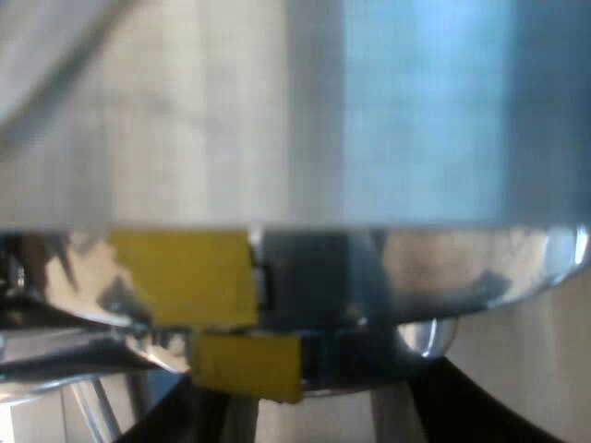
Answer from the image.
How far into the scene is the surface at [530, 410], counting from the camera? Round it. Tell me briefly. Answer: Looks like 16 centimeters.
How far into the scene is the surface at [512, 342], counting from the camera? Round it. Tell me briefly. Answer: Looks like 16 centimeters.
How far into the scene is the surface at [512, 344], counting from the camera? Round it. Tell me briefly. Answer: Looks like 16 centimeters.
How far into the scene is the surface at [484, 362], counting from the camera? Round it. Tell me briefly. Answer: Looks like 16 centimeters.
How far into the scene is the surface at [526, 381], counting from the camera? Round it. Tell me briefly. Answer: Looks like 16 centimeters.
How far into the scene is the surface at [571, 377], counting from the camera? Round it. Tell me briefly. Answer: Looks like 16 centimeters.
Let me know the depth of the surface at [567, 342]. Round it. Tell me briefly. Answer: That's 16 centimeters.
